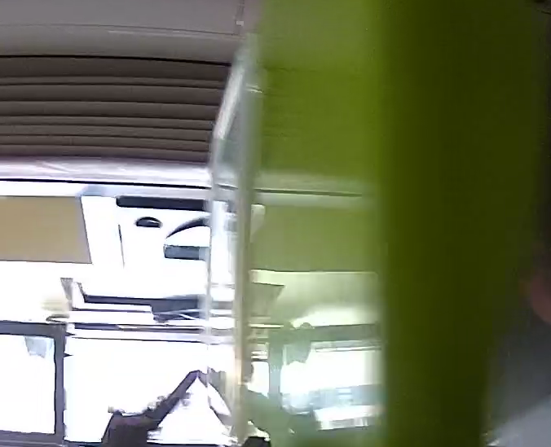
Out of point [50, 319] and point [28, 223], the one further from the camera is point [50, 319].
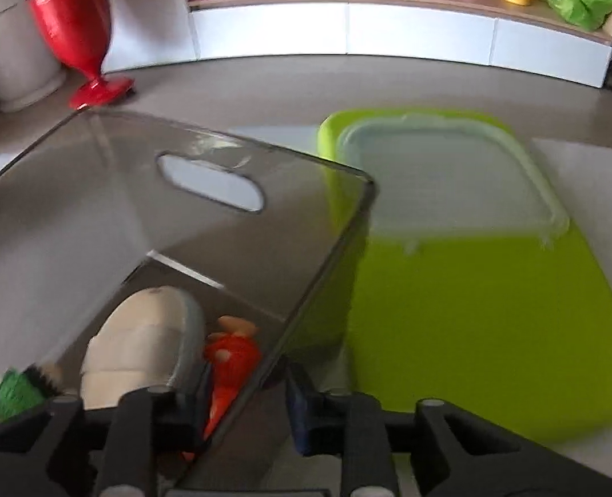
Out of point [557, 340] and point [278, 4], the one further from the camera is point [278, 4].
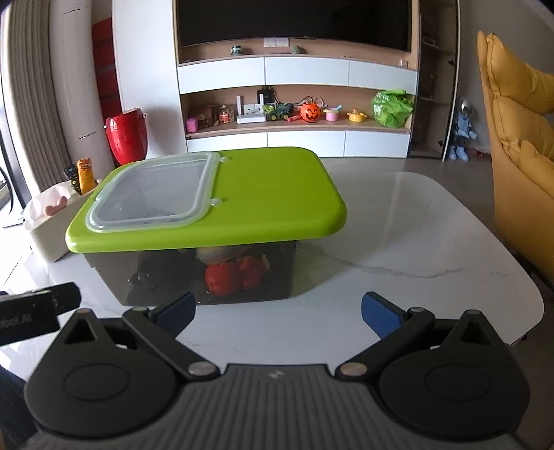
Out of point [374, 138] and point [244, 318], the one further from the camera is point [374, 138].
